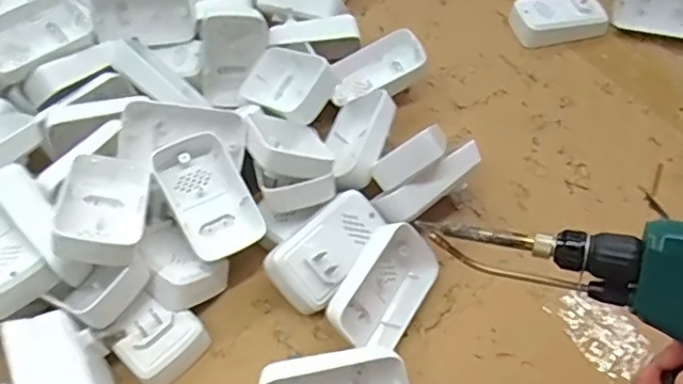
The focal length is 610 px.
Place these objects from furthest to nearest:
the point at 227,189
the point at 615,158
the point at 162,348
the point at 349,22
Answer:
the point at 349,22
the point at 615,158
the point at 227,189
the point at 162,348

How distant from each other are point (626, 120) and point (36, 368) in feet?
1.71

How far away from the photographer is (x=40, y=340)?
393 millimetres

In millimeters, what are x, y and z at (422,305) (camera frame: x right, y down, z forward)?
(61, 85, 458)

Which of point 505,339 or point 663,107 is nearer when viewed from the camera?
point 505,339

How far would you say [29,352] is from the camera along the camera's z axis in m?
0.39

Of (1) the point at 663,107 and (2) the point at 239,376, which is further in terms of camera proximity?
(1) the point at 663,107

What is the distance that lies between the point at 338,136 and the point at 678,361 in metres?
0.33

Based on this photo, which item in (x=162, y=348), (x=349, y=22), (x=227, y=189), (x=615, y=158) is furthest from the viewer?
(x=349, y=22)

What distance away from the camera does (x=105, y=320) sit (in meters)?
0.42

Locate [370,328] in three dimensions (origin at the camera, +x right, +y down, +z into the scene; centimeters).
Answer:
(2.1, 9.9, 44.3)

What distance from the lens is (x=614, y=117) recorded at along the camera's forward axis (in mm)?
562

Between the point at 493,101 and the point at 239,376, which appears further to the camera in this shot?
the point at 493,101

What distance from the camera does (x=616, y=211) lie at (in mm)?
501

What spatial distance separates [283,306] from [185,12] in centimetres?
33.3

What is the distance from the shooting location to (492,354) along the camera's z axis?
436mm

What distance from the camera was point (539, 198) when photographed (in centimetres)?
51.3

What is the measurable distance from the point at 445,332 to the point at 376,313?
0.05m

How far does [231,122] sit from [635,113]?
14.56 inches

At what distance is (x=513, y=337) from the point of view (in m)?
0.44

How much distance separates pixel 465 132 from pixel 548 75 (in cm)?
11.6

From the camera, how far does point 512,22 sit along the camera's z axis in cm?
63.4

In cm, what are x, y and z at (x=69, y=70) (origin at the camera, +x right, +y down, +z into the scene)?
(-24.1, -10.8, 54.1)
